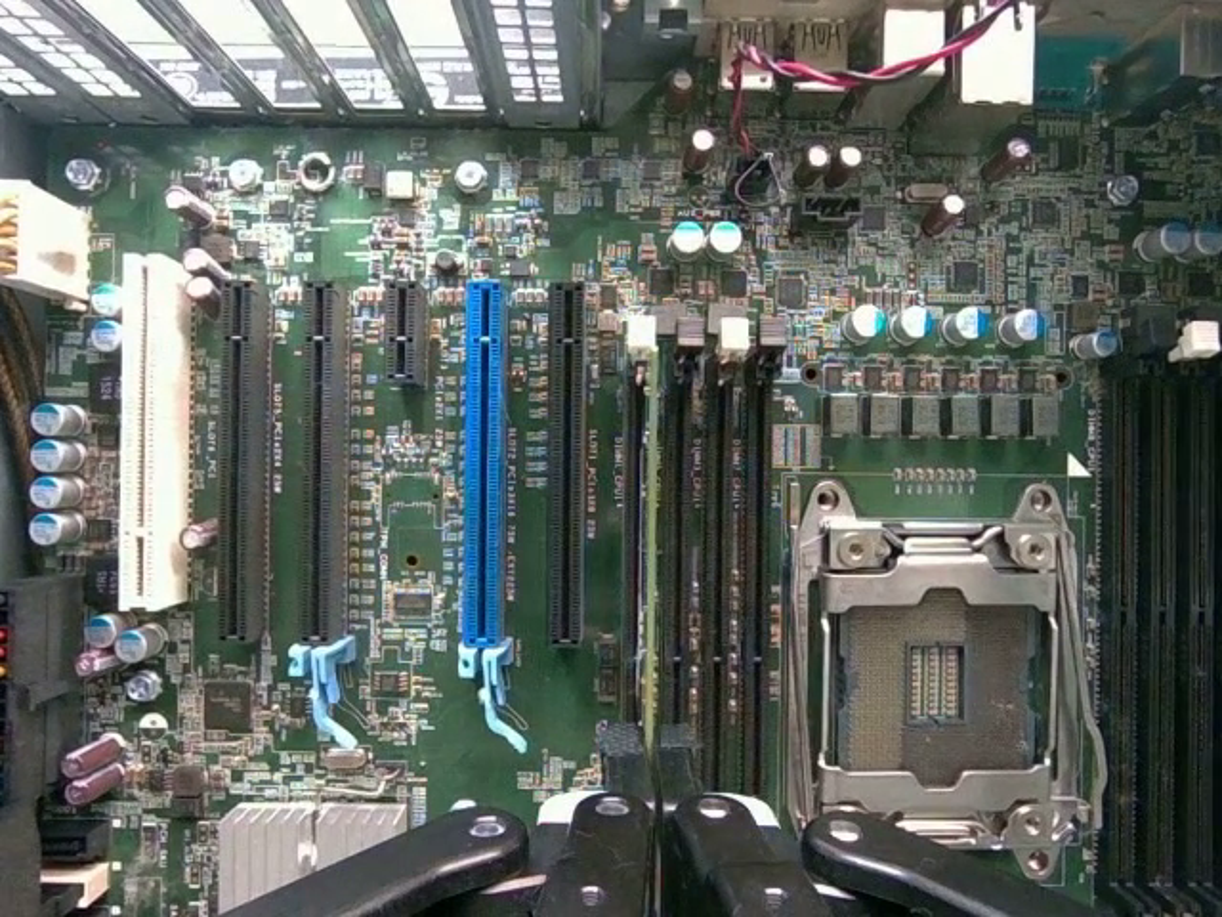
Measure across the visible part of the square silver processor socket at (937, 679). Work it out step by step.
Real size ~ 7.4 cm
Edge pixels: (795, 675), (1080, 683)
Apparent size = sqrt((1080 - 795)**2 + (683 - 675)**2) = 285 px
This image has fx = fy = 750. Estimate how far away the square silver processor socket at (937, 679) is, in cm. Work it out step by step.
Distance from the camera = focal length * real size / apparent size = 750 * 7.4 / 285 = 19.5 cm
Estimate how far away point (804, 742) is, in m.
0.191
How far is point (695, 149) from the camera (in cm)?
18.4
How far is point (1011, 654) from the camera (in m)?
0.192
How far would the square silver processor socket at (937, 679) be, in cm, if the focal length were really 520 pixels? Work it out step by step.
Distance from the camera = focal length * real size / apparent size = 520 * 7.4 / 285 = 13.5 cm
